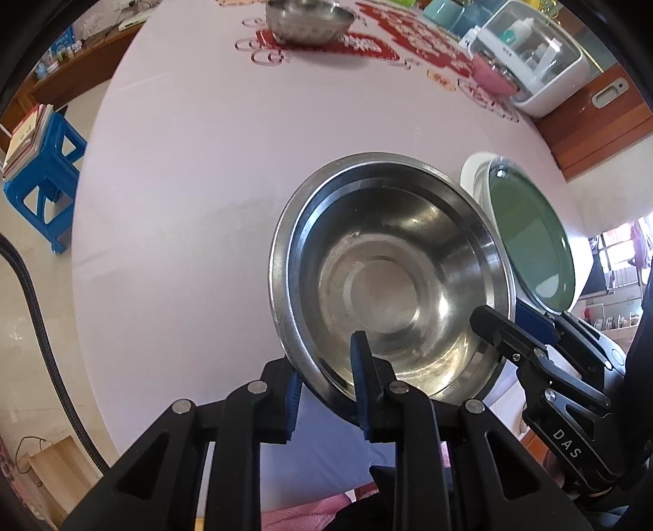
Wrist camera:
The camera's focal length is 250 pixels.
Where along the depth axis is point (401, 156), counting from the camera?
0.136 m.
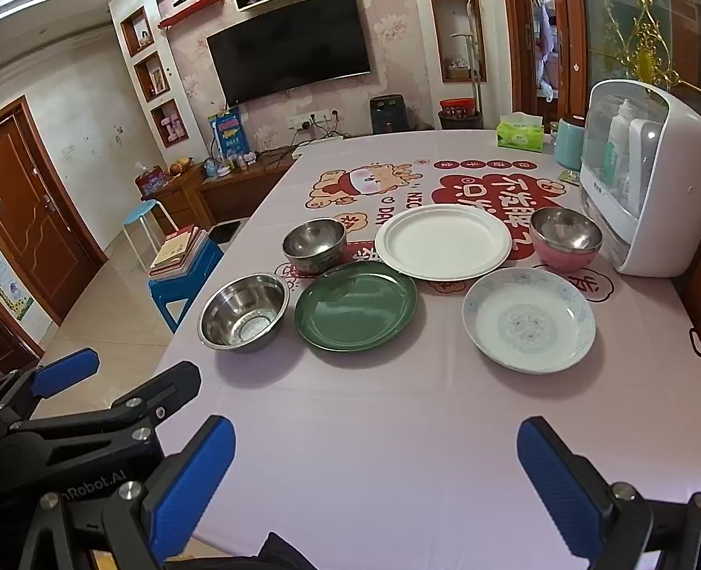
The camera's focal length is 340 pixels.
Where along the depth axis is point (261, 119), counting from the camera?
2.343 m.
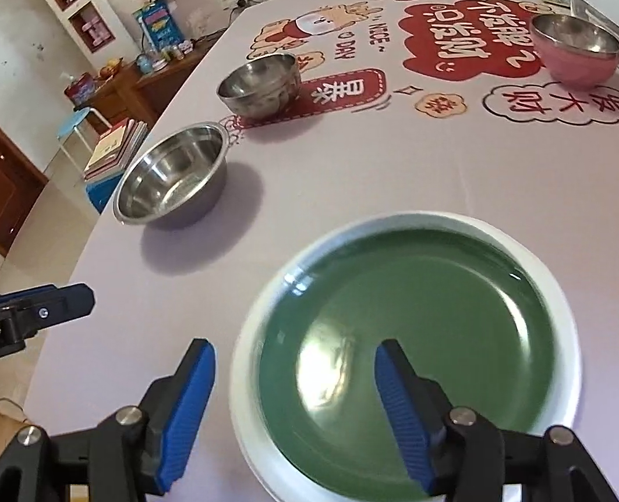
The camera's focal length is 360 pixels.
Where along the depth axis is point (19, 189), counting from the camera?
2.538 m.
